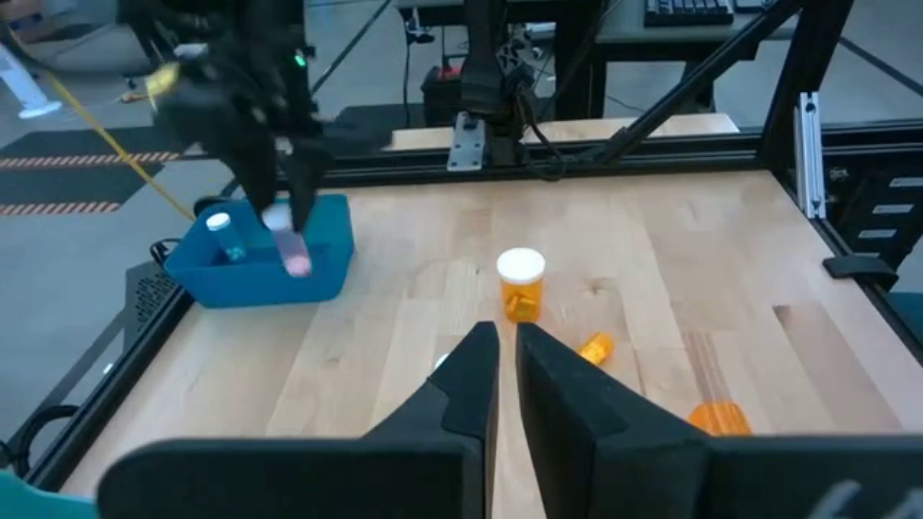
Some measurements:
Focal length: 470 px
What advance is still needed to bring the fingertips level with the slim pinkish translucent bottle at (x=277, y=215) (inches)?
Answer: It's 11 in.
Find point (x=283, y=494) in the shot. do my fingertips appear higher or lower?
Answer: The fingertips are higher in the shot.
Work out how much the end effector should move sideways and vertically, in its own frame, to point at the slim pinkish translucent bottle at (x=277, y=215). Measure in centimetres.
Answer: Move 17 cm left and 4 cm down.
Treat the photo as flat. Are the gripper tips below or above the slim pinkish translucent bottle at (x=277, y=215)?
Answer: In the photo, the gripper tips are below the slim pinkish translucent bottle at (x=277, y=215).
